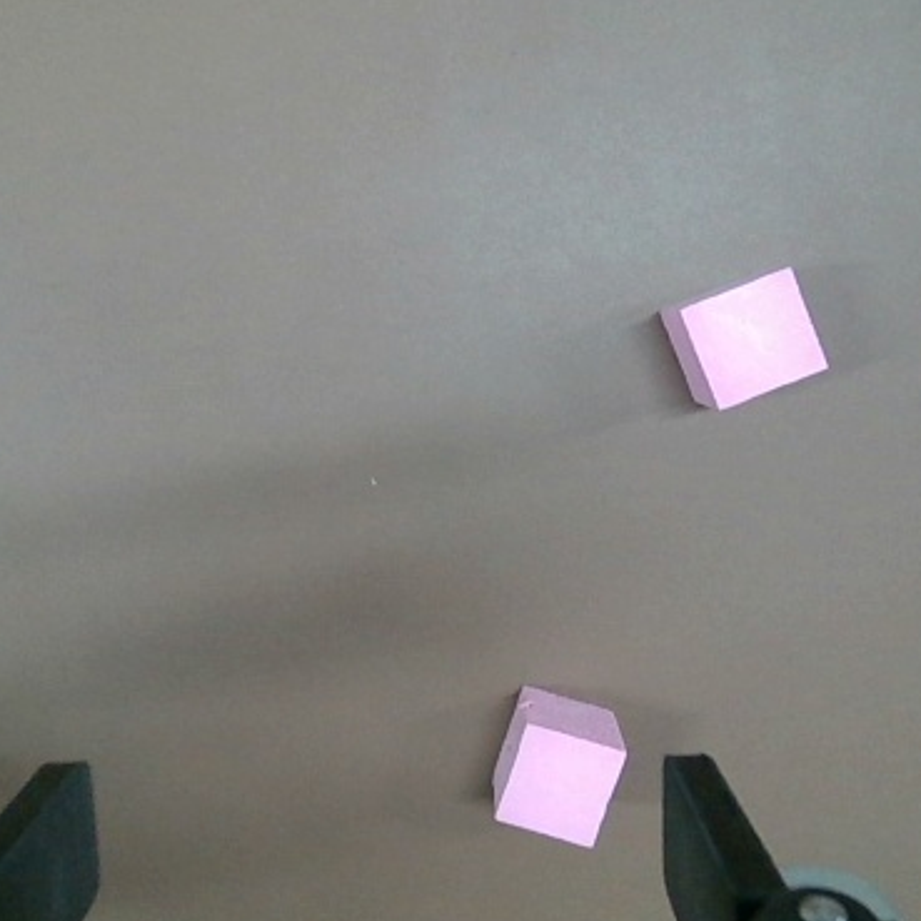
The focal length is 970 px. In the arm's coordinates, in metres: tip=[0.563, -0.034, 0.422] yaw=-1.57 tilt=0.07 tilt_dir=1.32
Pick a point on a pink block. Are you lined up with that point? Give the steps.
Pink block: at (742, 340)
Going straight down, the gripper lands at: (467, 446)
Offset right in the image ≈ 0.149 m
Offset up in the image ≈ 0.064 m
Image right, in the arm's axes = (cos(yaw), sin(yaw)) = (cos(-1.57), sin(-1.57)) = (0.001, -1.000)
Image up, in the arm's axes = (-sin(yaw), cos(yaw)) = (1.000, 0.001)
Move = offset right × image right + offset up × image up = 0.149 × (0.001, -1.000) + 0.064 × (1.000, 0.001) = (0.064, -0.149) m
New position = tip + move = (0.563, -0.034) + (0.064, -0.149) = (0.627, -0.183) m
Distance to move = √(0.064² + (-0.149)²) = 0.162 m
Lined up (within 0.02 m)? 0.162 ≥ 0.02, so no
